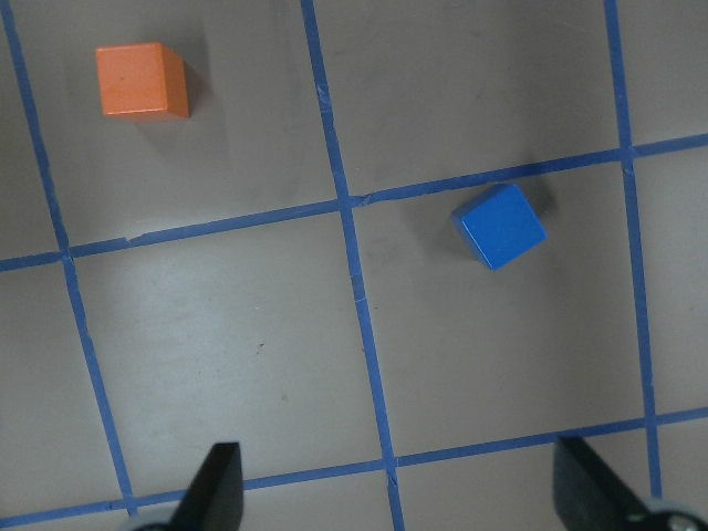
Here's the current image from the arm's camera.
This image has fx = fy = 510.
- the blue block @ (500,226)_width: 2.1 in.
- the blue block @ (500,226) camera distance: 15.2 in.
